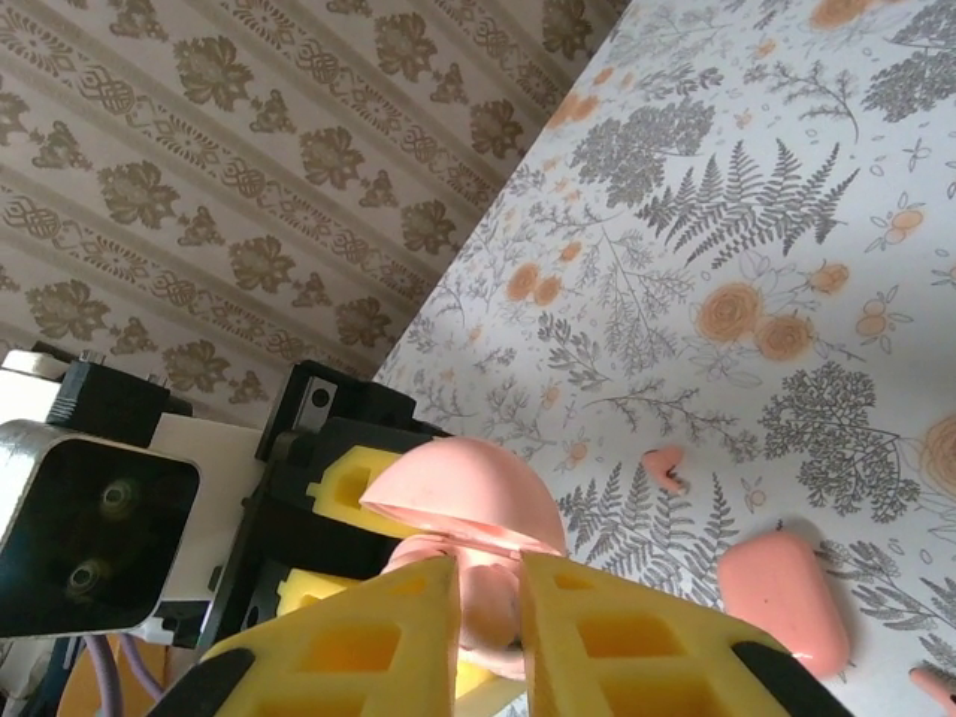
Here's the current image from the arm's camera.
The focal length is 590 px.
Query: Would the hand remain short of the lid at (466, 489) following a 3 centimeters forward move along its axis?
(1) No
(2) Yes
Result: (1) No
